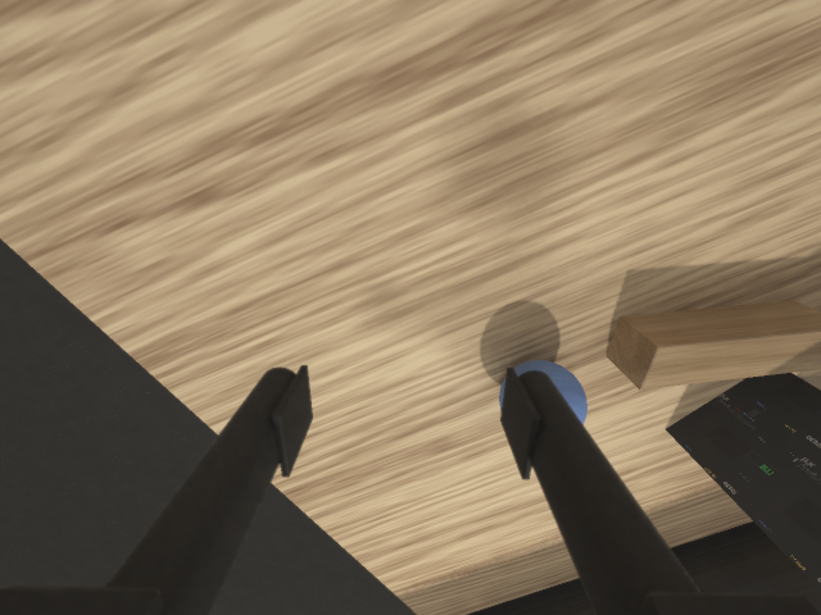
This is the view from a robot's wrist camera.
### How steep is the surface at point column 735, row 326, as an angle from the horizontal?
90°

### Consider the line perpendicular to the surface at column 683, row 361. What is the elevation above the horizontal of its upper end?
90°

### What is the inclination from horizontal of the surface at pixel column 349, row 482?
0°

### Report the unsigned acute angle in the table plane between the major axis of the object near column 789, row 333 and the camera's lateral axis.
1°

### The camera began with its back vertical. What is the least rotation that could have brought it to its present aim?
59°

